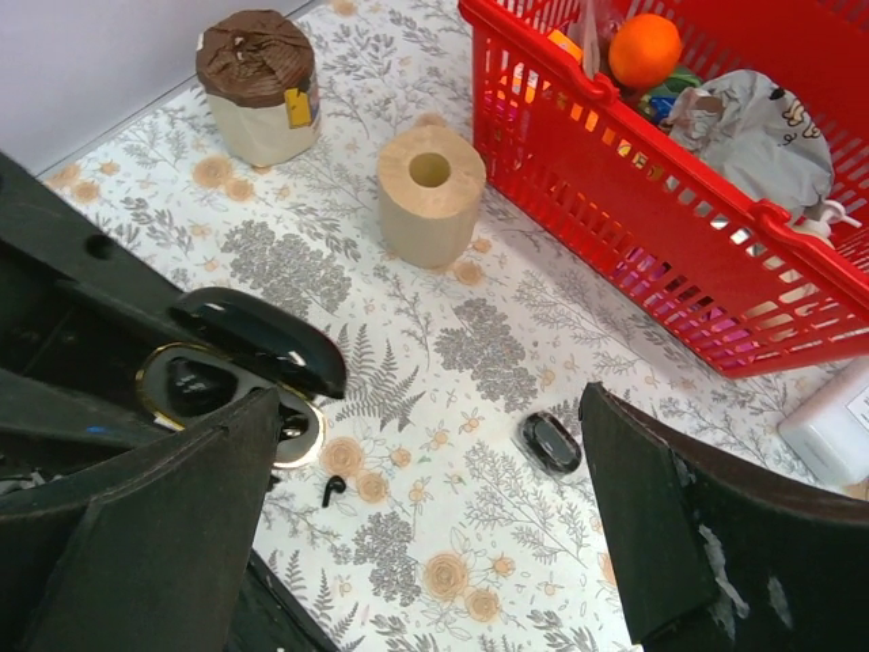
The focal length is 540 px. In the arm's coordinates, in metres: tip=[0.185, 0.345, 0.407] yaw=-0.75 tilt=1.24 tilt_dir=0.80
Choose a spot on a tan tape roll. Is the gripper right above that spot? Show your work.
Tan tape roll: at (429, 169)
Going straight down, the gripper lands at: (414, 497)
Offset right in the picture ≈ 0.010 m
Offset up in the picture ≈ 0.303 m
Picture right, in the arm's axes = (cos(yaw), sin(yaw)) = (cos(-0.75), sin(-0.75)) = (0.732, -0.682)
Picture up, in the arm's axes = (-sin(yaw), cos(yaw)) = (0.682, 0.732)
Move = offset right · picture right + offset up · picture up = 0.010 · (0.732, -0.682) + 0.303 · (0.682, 0.732) = (0.214, 0.215) m
Target = tip + move = (0.185, 0.345) + (0.214, 0.215) = (0.399, 0.560) m
Distance to move = √(0.214² + 0.215²) = 0.303 m
Lined up (within 0.02 m)? 0.303 ≥ 0.02, so no
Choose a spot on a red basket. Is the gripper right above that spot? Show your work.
Red basket: at (762, 299)
Going straight down, the gripper lands at: (414, 497)
Offset right in the picture ≈ 0.282 m
Offset up in the picture ≈ 0.145 m
Picture right, in the arm's axes = (cos(yaw), sin(yaw)) = (cos(-0.75), sin(-0.75)) = (0.732, -0.682)
Picture up, in the arm's axes = (-sin(yaw), cos(yaw)) = (0.682, 0.732)
Move = offset right · picture right + offset up · picture up = 0.282 · (0.732, -0.682) + 0.145 · (0.682, 0.732) = (0.305, -0.086) m
Target = tip + move = (0.185, 0.345) + (0.305, -0.086) = (0.490, 0.259) m
Distance to move = √(0.305² + (-0.086)²) = 0.317 m
Lined up (within 0.02 m)? 0.317 ≥ 0.02, so no
